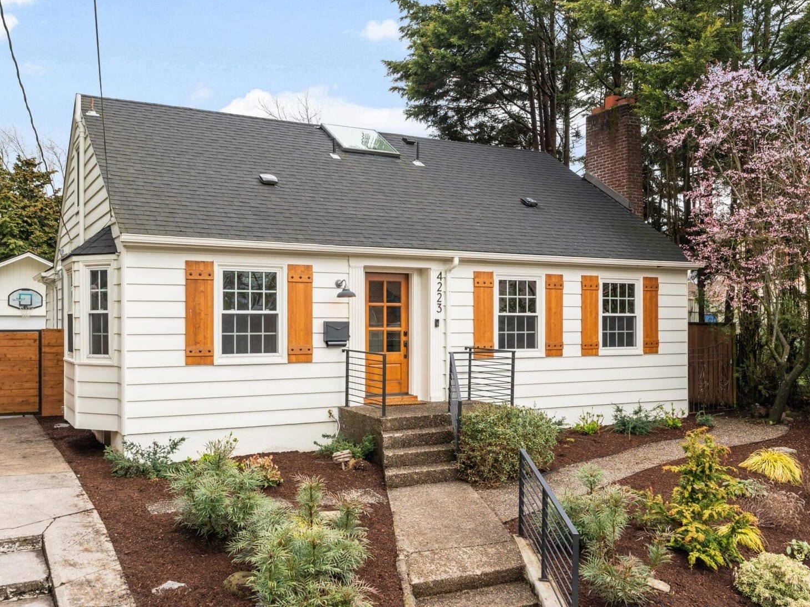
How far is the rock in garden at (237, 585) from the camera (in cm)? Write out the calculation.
Endpoints: (223, 586), (249, 586)
Real size ~ 19.2 cm
Size in pixels = 249 - 223 = 26 px
Focal length ~ 680 px
Distance = focal length * real size / size in pixels = 680 * 19.2 / 26 = 502.2 cm
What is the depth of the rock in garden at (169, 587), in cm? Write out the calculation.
Endpoints: (151, 592), (184, 583)
Real size ~ 25.2 cm
Size in pixels = sqrt((184 - 151)**2 + (592 - 583)**2) = 34 px
Distance = focal length * real size / size in pixels = 680 * 25.2 / 34 = 504.0 cm
